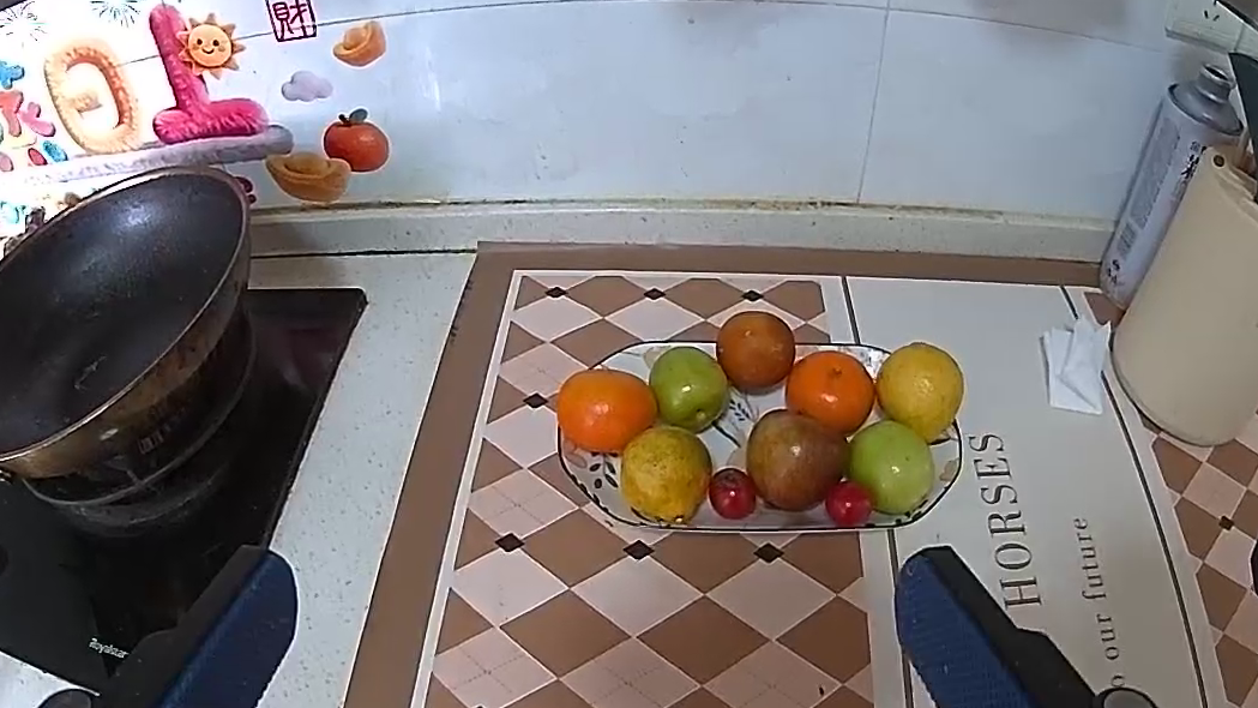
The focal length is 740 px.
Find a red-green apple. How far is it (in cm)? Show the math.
Pixel: (794, 459)
Edge pixels: (773, 507), (812, 420)
Size in the image = sqrt((812 - 773)**2 + (507 - 420)**2) = 95 px
Physical size ~ 5.7 cm
Depth = focal length * physical size / size in the image = 740 * 5.7 / 95 = 44.4 cm
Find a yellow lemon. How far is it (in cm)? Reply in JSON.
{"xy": [920, 389], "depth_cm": 44.1}
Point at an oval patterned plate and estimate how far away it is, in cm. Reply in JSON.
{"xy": [944, 477], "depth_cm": 44.1}
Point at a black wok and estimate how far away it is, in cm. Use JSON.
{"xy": [96, 321], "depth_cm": 53.6}
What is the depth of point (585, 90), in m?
0.57
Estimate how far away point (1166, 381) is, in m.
0.45
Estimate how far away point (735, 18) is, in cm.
50.9
